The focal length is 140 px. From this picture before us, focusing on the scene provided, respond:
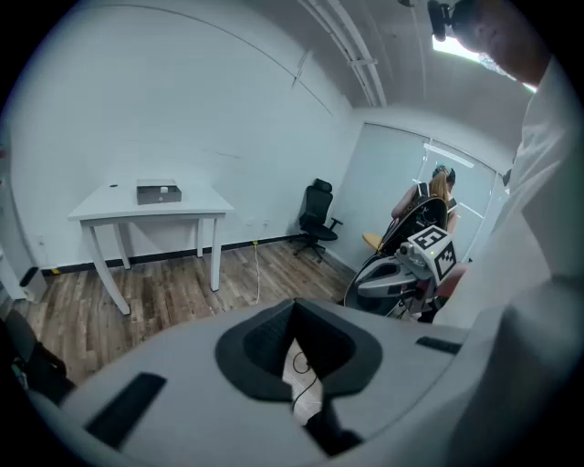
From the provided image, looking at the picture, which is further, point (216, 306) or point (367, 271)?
point (216, 306)

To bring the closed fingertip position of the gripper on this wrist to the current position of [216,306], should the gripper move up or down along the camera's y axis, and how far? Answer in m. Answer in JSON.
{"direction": "down", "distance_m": 0.519}

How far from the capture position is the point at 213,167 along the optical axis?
3.431 feet

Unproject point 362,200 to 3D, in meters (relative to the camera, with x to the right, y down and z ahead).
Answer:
(1.178, -0.545, 2.135)

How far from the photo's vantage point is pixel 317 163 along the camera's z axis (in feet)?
6.609

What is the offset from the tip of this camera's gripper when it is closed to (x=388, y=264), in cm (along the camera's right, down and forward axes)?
(18.5, 1.2, 13.2)

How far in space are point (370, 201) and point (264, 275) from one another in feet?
6.436

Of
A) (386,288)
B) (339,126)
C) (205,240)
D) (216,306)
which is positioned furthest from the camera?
(339,126)

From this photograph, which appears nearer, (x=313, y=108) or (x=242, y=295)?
(x=242, y=295)

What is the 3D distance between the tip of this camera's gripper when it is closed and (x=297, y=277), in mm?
1573

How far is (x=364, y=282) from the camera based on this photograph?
23.7cm

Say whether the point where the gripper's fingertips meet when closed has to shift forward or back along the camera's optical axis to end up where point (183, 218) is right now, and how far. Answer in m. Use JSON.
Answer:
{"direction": "forward", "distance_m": 0.497}

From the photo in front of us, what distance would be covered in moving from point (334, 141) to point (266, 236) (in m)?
1.946

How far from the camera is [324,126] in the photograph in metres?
1.701

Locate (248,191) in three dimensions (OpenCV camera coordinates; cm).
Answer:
(-48.3, -45.6, 143.7)

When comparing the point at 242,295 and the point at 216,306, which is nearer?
the point at 216,306

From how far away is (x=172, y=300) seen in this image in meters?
0.774

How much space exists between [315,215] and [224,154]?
5.184 ft

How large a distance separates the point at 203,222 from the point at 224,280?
59.9 cm

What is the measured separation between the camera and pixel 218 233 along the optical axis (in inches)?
32.31

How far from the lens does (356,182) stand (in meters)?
2.178

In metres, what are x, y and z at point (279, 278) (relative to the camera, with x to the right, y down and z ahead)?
(-0.144, 0.515, 1.479)

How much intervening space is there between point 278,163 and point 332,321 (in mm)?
1712

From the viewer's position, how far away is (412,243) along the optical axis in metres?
0.220

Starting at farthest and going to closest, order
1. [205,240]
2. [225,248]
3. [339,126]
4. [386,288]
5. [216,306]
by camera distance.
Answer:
[339,126] → [225,248] → [205,240] → [216,306] → [386,288]

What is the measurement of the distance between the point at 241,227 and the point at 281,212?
25.41 inches

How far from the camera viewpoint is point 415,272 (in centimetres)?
19.2
